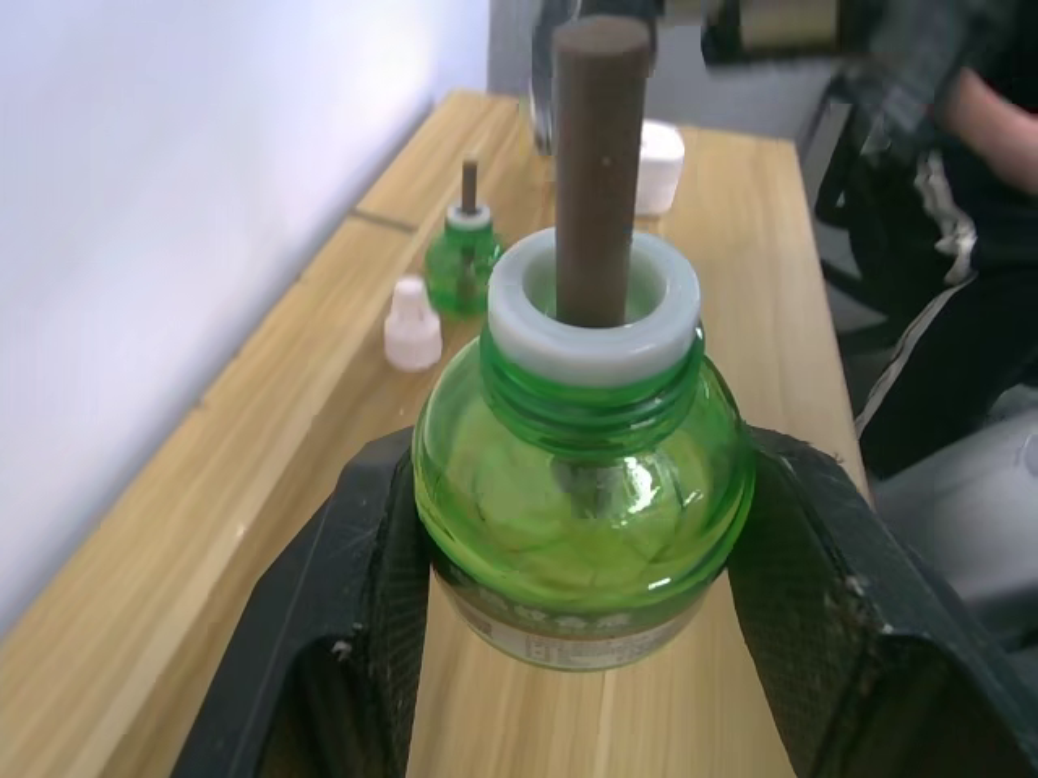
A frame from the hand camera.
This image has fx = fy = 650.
the white ribbed cap seen at x=412, y=323 is the destination; in depth from the camera, the green bottle seen at x=581, y=454 goes farther
If the white ribbed cap seen at x=412, y=323 were picked up and set down at the green bottle seen at x=581, y=454, it would have traveled across the image to the right.
Vertical direction of the green bottle seen at x=581, y=454 from the white ribbed cap seen at x=412, y=323 in the frame: down
